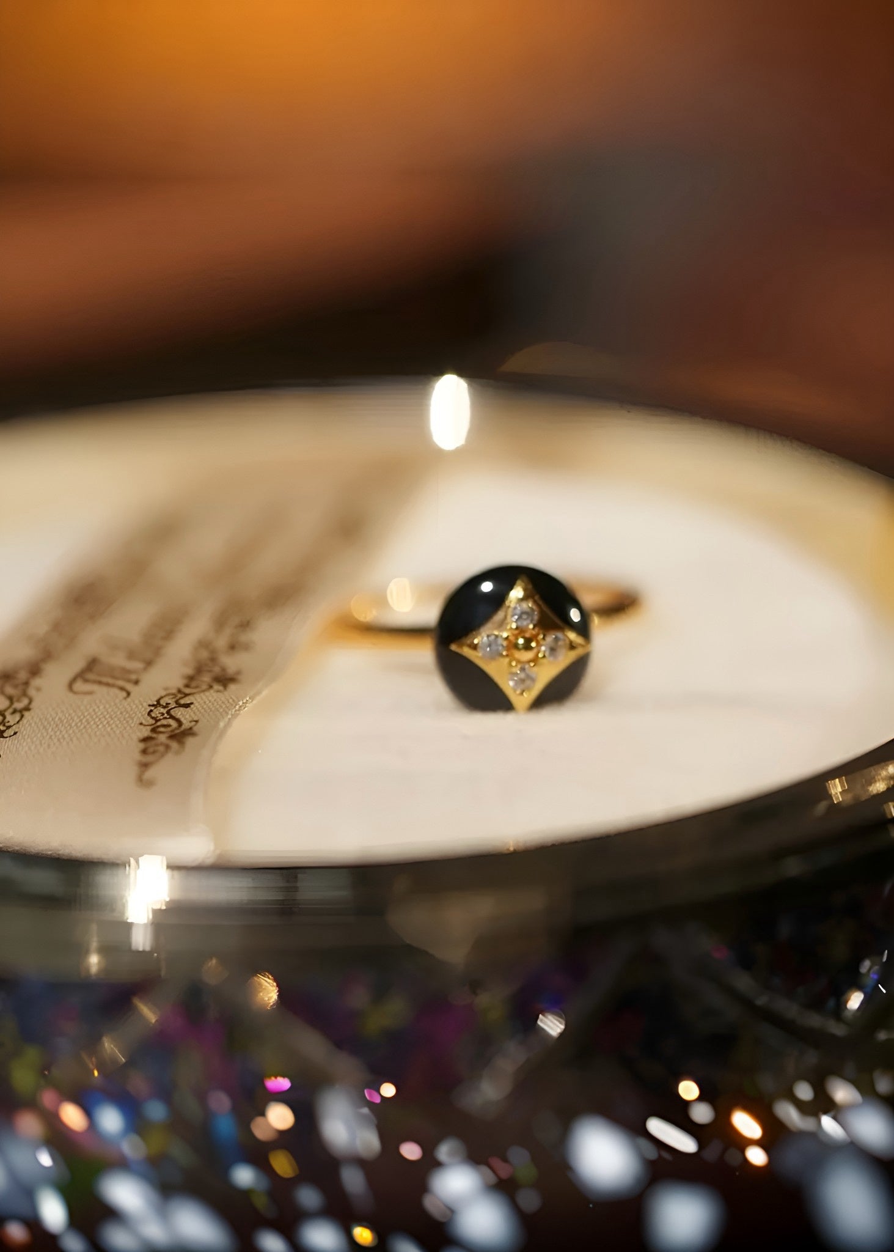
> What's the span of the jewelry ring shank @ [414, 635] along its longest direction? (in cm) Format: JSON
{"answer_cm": 2}
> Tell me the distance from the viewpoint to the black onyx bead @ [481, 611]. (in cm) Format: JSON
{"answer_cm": 11}
